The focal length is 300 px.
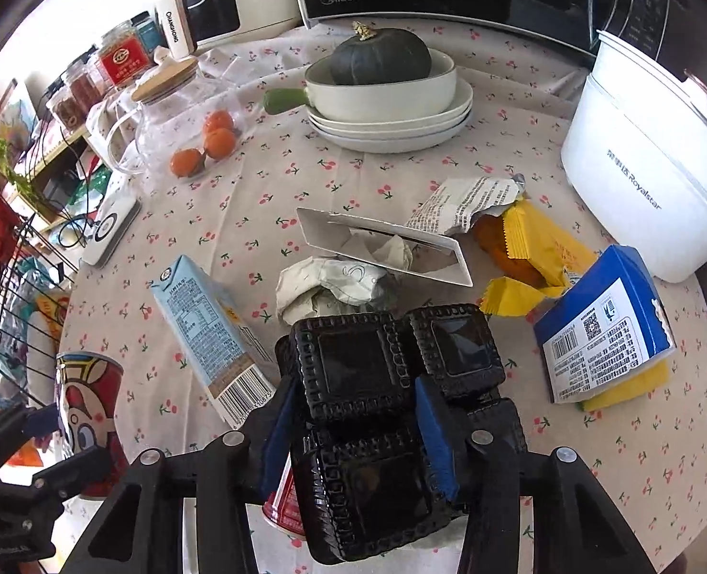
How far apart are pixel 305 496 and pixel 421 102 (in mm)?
277

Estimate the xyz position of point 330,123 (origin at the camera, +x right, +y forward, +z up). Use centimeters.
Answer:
(-2.1, 23.7, 14.8)

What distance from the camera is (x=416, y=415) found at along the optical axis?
103 mm

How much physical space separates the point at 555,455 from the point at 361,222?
0.465ft

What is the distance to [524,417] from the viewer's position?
0.145 m

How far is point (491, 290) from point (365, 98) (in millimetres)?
186

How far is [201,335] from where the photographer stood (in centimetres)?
14.4

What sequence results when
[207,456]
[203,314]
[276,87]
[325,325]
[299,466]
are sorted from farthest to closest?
[276,87], [203,314], [325,325], [299,466], [207,456]

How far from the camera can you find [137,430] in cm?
16.6

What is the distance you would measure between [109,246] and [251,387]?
0.278 m

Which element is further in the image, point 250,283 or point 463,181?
point 250,283

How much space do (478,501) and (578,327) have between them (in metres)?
0.121

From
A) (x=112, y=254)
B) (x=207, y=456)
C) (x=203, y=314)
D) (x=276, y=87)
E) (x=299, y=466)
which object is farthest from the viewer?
(x=276, y=87)

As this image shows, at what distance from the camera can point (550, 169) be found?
248 mm

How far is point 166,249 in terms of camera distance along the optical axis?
0.245 metres

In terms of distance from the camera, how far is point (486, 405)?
11.0 cm

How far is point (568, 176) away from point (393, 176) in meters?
0.185

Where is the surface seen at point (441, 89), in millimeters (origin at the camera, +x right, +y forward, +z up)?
(76, 208, 176)

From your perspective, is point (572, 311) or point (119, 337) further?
point (119, 337)

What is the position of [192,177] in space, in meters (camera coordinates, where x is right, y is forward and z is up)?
(-0.188, 0.292, 0.132)

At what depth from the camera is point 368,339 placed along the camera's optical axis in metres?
0.120

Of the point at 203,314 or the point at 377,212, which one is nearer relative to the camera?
the point at 203,314

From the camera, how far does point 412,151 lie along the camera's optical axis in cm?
26.5
